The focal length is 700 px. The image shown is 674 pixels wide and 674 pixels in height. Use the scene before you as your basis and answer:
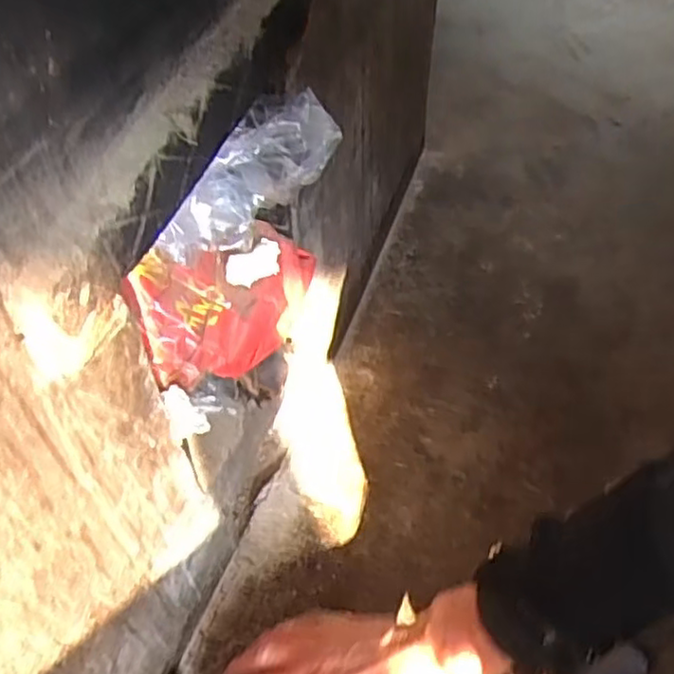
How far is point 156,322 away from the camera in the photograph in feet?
1.238

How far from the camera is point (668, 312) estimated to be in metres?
0.686

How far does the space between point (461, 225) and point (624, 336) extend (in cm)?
20.5

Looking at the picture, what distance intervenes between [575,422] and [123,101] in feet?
1.582

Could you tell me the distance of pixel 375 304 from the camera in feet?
2.278

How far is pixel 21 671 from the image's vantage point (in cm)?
28.4

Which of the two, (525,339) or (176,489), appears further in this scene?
(525,339)

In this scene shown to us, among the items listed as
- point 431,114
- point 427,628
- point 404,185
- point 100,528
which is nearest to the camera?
point 100,528

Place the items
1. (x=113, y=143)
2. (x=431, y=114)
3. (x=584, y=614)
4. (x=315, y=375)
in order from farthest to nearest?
(x=431, y=114) → (x=315, y=375) → (x=584, y=614) → (x=113, y=143)

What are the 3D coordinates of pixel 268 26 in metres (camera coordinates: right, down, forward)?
(-0.031, -0.140, 0.317)

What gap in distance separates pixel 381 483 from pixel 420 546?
60mm

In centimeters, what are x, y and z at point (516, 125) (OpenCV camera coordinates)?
(21.7, -25.6, 85.9)

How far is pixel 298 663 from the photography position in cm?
44.0

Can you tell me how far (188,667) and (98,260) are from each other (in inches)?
14.06

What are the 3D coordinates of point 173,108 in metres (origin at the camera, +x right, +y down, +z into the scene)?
(-0.063, -0.088, 0.272)

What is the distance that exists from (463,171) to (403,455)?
1.258ft

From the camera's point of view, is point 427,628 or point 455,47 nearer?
point 427,628

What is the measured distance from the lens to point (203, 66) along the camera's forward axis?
0.928 feet

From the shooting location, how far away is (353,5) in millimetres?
456

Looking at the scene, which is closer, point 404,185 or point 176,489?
point 176,489

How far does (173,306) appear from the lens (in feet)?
1.251

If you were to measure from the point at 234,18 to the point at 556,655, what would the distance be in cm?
36.9

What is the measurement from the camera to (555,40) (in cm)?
96.2
